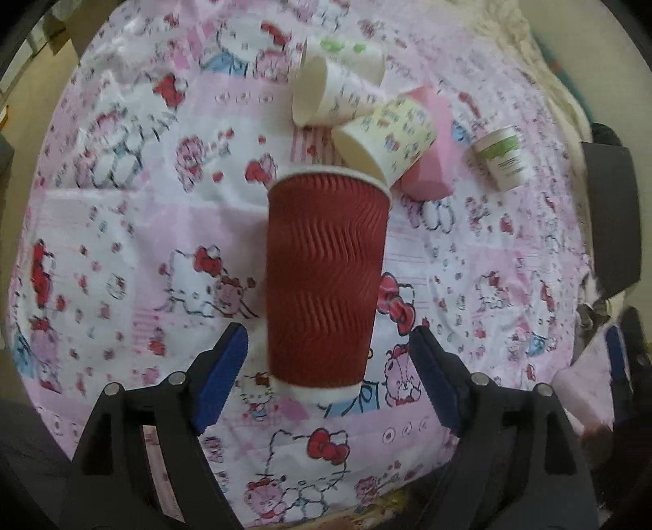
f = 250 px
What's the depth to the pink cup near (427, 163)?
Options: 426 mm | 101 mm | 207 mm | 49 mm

207 mm

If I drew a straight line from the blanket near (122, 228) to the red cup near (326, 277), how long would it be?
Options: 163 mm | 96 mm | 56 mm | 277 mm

163 mm

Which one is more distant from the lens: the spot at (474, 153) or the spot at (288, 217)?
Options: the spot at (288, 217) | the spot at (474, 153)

the spot at (474, 153)

